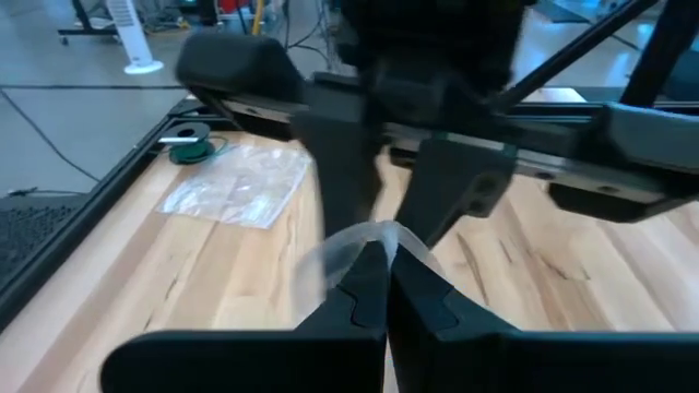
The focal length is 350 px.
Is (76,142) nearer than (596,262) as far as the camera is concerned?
No

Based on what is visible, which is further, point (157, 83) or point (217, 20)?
point (217, 20)

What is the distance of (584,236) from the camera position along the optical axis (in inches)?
15.15

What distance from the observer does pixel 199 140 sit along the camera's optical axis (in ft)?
1.645

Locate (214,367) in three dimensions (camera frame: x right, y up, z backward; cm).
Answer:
(-1.4, -1.7, -3.5)

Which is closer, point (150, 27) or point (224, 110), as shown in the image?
point (224, 110)

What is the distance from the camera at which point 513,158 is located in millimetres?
111

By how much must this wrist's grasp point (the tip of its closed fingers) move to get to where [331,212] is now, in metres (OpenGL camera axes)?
(-0.017, 0.015, -0.011)

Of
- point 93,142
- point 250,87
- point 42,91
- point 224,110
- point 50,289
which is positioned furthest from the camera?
point 42,91

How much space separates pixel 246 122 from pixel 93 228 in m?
0.348

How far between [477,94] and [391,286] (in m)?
0.073

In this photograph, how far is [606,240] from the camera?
0.380m

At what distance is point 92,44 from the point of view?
3.520 meters

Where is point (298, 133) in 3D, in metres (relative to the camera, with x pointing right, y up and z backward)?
(-0.019, 0.024, -0.127)

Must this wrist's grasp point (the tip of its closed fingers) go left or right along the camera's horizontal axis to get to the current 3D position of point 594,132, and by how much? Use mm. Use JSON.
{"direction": "right", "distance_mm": 65}

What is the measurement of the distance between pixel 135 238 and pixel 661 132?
1.470 feet

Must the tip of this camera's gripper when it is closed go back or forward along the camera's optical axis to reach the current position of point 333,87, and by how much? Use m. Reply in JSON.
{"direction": "forward", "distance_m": 0.019}

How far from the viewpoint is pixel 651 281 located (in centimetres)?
33.8

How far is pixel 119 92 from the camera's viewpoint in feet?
8.408

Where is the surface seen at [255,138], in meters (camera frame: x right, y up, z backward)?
(-0.155, 0.098, -0.562)

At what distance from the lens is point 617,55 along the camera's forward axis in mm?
2830

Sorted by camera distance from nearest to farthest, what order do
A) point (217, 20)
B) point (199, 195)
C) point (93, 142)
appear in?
point (199, 195)
point (93, 142)
point (217, 20)

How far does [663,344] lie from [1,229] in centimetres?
88.7

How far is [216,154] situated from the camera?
52.6 centimetres

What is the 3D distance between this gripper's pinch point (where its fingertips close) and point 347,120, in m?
0.048

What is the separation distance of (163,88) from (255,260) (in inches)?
106.88
